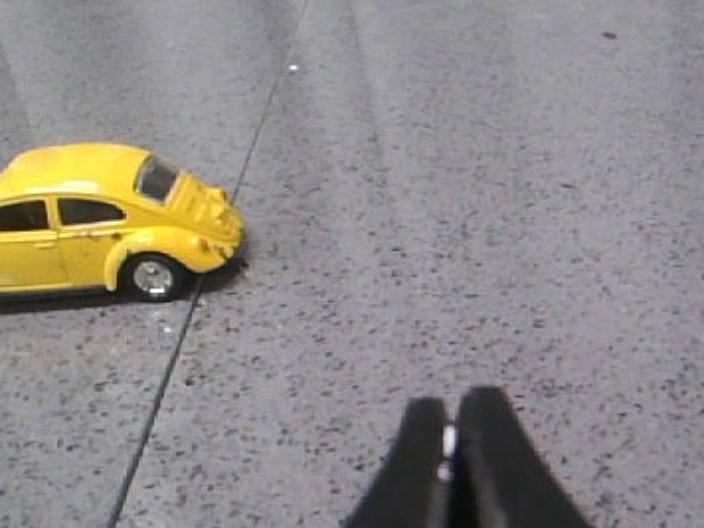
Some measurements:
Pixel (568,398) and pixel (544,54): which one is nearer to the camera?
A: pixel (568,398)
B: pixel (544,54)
A: pixel (568,398)

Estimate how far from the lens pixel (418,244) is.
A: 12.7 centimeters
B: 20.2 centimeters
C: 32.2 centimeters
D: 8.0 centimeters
C: 32.2 centimeters

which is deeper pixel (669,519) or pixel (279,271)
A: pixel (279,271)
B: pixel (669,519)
A: pixel (279,271)

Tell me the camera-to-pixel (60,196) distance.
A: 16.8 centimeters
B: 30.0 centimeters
B: 30.0 centimeters

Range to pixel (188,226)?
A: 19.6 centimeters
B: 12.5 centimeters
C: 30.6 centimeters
C: 30.6 centimeters

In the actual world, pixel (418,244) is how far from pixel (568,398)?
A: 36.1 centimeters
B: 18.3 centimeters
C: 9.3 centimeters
C: 9.3 centimeters

